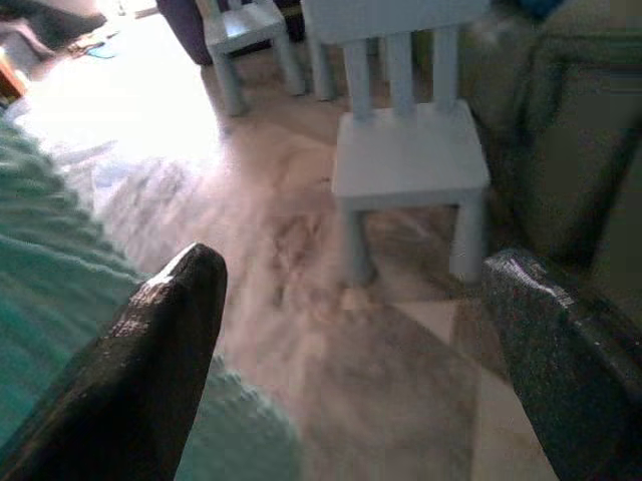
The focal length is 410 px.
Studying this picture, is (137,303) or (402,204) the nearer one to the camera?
(137,303)

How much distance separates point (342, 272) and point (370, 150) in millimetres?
306

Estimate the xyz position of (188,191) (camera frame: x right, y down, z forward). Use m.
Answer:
(-0.457, -0.132, 1.372)

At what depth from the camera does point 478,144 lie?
0.819 meters

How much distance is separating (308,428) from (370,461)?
5.29 inches

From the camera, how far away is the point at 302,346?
91.8cm

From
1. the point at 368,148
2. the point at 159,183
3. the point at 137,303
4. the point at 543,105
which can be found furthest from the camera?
the point at 159,183

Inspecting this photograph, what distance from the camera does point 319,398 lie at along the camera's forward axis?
0.838m

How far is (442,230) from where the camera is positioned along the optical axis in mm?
1053

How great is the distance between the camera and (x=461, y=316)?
0.894 meters

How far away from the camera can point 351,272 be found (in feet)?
3.180

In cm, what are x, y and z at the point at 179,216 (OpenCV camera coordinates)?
(-46.2, -4.4, 129.7)

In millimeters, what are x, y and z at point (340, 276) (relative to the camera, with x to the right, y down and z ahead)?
(45, 114, 1023)

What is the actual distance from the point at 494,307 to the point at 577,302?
2.5cm

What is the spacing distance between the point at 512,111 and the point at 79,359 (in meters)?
0.843

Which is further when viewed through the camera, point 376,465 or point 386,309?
point 386,309

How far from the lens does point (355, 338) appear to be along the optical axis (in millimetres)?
906

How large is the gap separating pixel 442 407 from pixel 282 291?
1.504 feet

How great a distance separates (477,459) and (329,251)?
574 millimetres

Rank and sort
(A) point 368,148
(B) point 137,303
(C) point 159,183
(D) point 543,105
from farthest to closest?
(C) point 159,183
(A) point 368,148
(D) point 543,105
(B) point 137,303

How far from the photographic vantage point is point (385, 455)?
2.490ft

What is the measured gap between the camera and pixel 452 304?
0.914 metres

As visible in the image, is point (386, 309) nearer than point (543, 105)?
No
